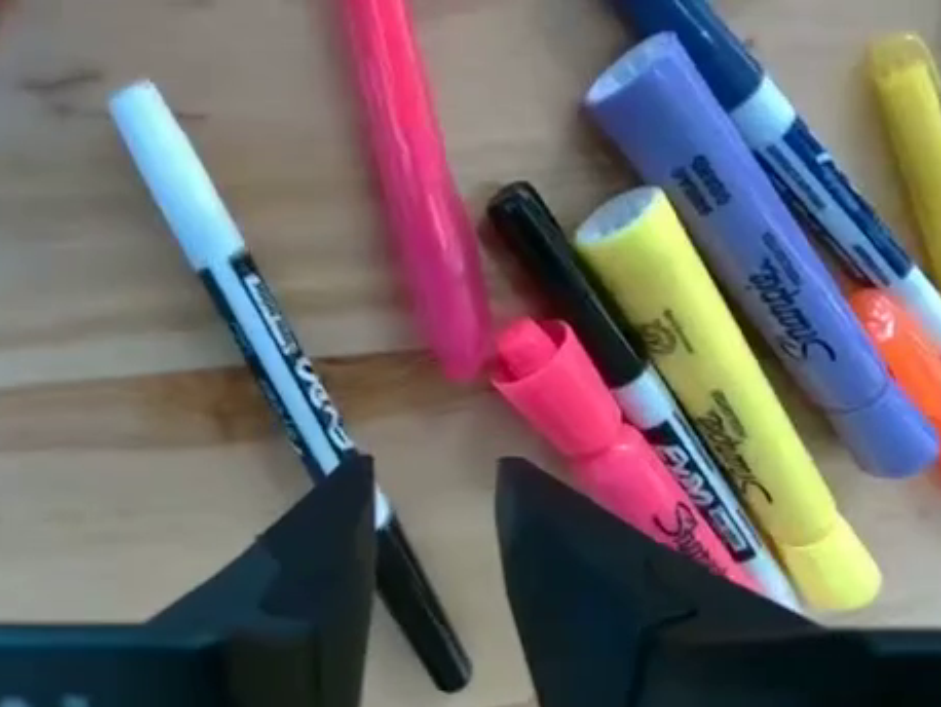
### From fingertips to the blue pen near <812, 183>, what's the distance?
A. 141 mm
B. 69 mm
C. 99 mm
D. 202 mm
C. 99 mm

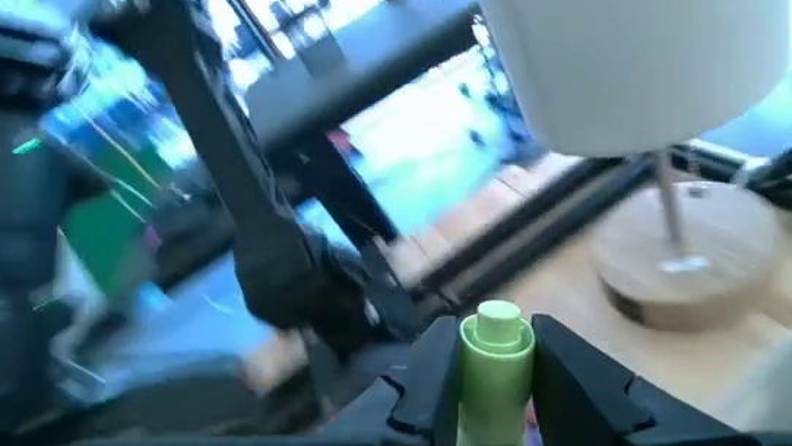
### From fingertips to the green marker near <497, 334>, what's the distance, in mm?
17 mm

